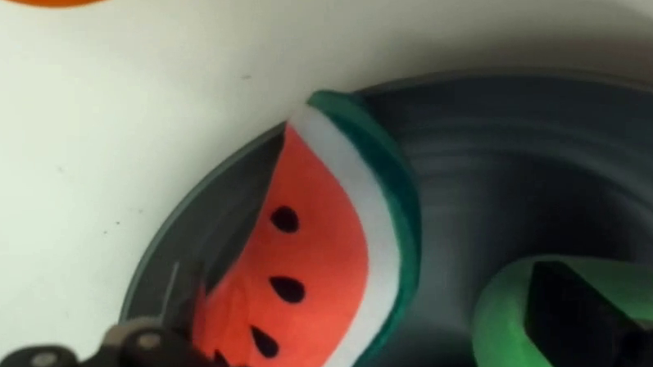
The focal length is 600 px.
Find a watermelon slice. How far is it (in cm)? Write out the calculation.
Position in the image: (297, 314)
Edges: (259, 215), (414, 292)
Span in the image = sqrt((414 - 259)^2 + (292 - 215)^2) = 173 px
Physical span ≈ 4.8 cm
Depth = focal length * physical span / span in the image = 600 * 4.8 / 173 = 16.6 cm
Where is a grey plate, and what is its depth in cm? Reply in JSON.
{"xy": [574, 166], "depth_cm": 18.3}
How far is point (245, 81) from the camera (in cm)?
20.2
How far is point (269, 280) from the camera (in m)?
0.168
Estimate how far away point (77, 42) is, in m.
0.206
